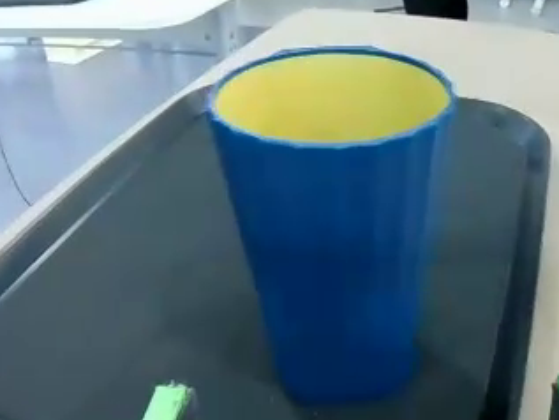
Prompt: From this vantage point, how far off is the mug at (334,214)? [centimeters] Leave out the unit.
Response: 18.1

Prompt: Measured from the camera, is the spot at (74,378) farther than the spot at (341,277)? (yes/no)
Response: yes

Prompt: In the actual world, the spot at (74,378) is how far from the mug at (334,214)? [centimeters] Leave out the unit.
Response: 14.8

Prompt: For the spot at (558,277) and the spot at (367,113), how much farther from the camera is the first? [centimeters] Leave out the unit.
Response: 7.3

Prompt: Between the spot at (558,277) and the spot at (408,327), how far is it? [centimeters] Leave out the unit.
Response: 11.2

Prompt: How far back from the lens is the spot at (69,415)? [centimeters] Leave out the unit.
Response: 24.3

